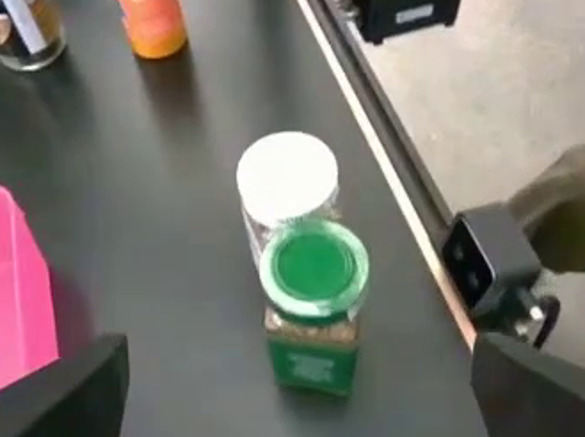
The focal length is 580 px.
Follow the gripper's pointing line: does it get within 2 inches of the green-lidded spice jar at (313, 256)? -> yes
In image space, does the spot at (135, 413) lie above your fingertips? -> no
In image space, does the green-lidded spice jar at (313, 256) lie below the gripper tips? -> no
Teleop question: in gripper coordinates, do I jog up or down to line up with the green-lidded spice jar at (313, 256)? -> down
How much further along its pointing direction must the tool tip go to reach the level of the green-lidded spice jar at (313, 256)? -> about 121 millimetres
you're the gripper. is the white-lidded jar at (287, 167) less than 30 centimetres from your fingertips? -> yes
